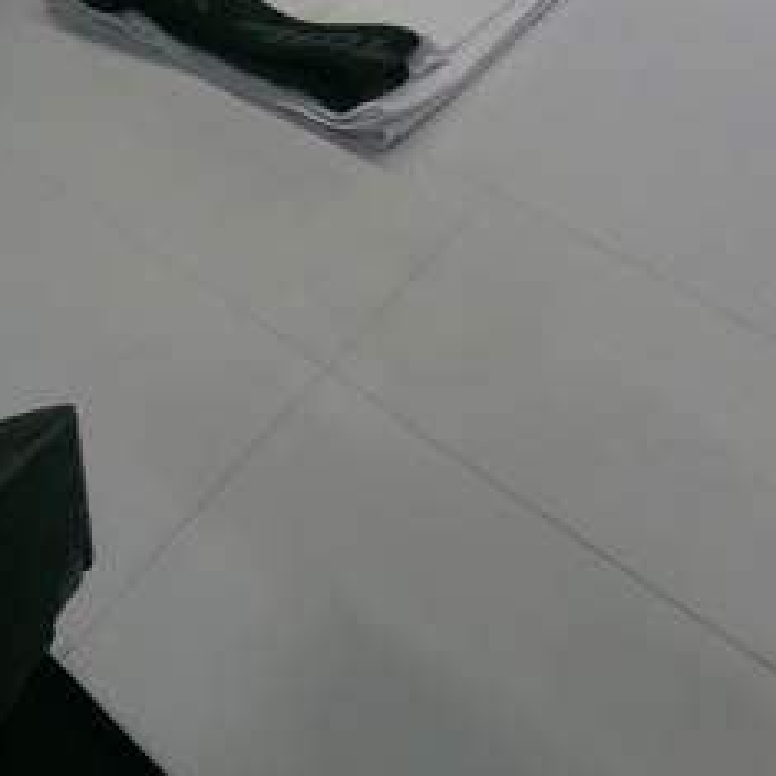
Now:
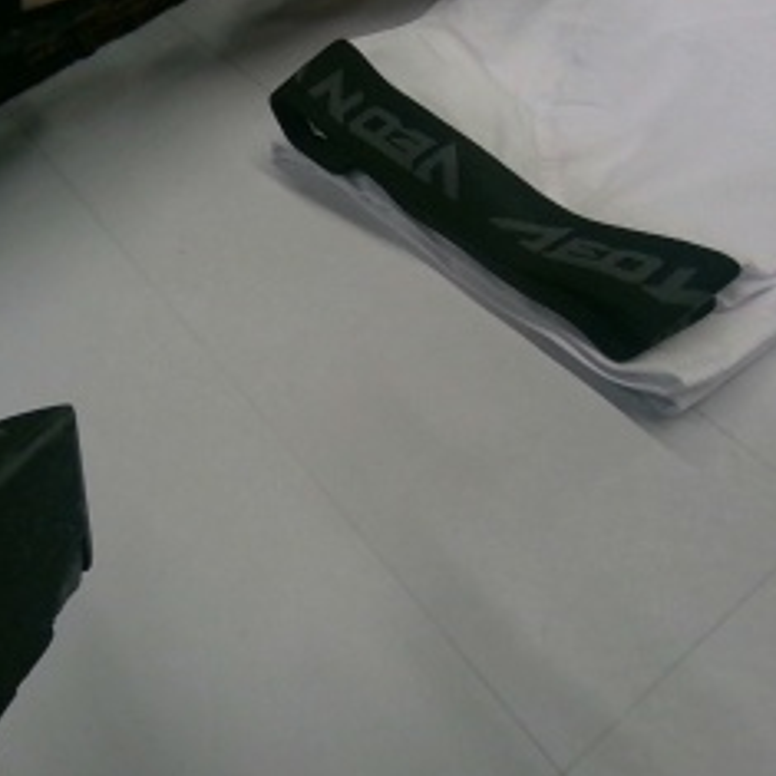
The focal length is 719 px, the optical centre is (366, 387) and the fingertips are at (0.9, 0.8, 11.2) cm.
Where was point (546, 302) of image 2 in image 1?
[285, 81]
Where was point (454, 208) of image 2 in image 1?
[208, 21]
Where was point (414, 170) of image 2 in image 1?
out of view
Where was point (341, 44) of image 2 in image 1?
out of view
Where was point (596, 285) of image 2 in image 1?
[317, 54]
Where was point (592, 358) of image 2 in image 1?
[322, 114]
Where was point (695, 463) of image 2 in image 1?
[403, 176]
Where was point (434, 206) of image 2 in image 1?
[190, 21]
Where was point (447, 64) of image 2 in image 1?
out of view
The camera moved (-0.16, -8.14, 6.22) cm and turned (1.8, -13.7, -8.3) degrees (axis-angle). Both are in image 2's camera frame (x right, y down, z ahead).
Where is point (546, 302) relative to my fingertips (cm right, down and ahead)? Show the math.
In image 1: (285, 81)
Lens distortion: small
Corrected for the turn = (285, 81) rotated by (-1.8, 13.7, 8.3) degrees = (501, 109)
Parallax in y = 109 - 302 = -193 px
Pixels from centre = 109 - 387 = -278 px
Depth = (focal length * move down - pixels from centre * move ahead) / parallax = (719 * (-8.14) - (-278) * 6.22) / (-193) = (-5852.66 - (-1729.16)) / (-193) = -4123.5 / (-193) = 21.4 cm
Right of the camera = (x - centre x) * depth / focal length = (546 - 366) * 21.4 / 719 = 5.4 cm
Down from the camera = (y - centre y) * depth / focal length = (302 - 387) * 21.4 / 719 = -2.5 cm
Offset = (right, down, depth) - fingertips = (5.4, -2.5, 21.4) - (0.9, 0.8, 11.2) = (4.5, -3.3, 10.2) cm
Between the fingers? no
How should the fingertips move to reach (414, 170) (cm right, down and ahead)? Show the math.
In image 1: out of view, so can't triangulate
Estimated depth ~ 23.1 cm
Right of the camera = (x - centre x) * depth / focal length = (414 - 366) * 23.1 / 719 = 1.5 cm
Down from the camera = (y - centre y) * depth / focal length = (170 - 387) * 23.1 / 719 = -7.0 cm
Offset = (right, down, depth) - fingertips = (1.5, -7.0, 23.1) - (0.9, 0.8, 11.2) = (0.6, -7.8, 11.9) cm
Between the fingers? no
